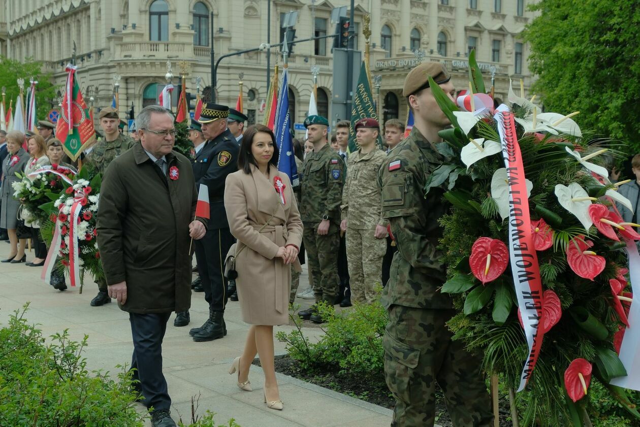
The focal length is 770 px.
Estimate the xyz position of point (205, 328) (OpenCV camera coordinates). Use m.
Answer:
(-1.17, 1.18, 7.87)

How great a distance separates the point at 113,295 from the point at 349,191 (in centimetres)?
429

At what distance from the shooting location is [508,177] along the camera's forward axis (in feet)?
10.9

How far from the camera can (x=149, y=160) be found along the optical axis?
5336 millimetres

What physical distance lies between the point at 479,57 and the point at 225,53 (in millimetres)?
26470

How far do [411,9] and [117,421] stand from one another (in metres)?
62.4

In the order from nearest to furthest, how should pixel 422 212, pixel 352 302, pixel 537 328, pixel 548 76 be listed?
pixel 537 328 → pixel 422 212 → pixel 352 302 → pixel 548 76

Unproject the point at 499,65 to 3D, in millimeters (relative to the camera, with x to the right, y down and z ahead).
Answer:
(15304, -12598, 65500)

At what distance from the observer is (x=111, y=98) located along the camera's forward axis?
53.6 metres

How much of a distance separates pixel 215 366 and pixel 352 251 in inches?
108

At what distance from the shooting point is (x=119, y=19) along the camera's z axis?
54.2 m

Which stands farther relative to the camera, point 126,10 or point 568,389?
point 126,10

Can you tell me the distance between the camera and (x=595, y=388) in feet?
15.8

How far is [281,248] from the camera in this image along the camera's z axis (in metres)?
5.69

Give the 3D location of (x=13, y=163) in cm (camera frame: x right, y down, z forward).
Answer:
(-559, -91, 1402)

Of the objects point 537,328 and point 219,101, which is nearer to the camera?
point 537,328

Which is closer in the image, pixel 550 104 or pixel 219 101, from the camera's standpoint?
pixel 550 104

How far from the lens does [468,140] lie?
367 centimetres

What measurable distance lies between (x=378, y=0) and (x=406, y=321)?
59515 millimetres

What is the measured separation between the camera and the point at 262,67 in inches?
2104

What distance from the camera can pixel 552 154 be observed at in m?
3.48

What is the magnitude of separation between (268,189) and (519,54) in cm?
6798

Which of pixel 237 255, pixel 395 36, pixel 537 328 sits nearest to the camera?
pixel 537 328
